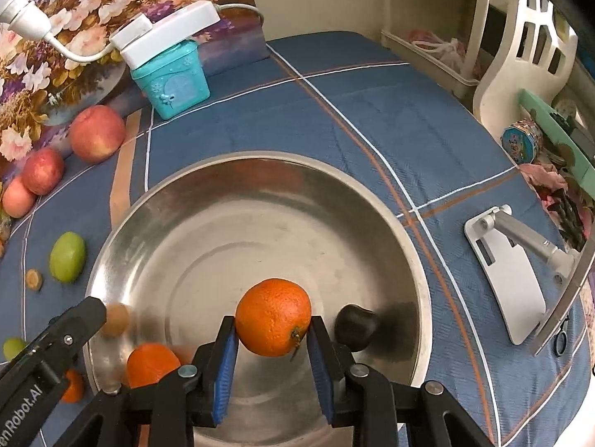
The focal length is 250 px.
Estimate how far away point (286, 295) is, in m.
0.108
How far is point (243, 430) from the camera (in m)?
0.135
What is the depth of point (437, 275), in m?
0.148
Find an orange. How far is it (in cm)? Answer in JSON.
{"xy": [272, 314], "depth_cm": 10.4}
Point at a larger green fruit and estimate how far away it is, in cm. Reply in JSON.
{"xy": [68, 253], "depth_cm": 17.8}
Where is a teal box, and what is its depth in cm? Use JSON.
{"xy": [171, 79], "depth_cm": 21.5}
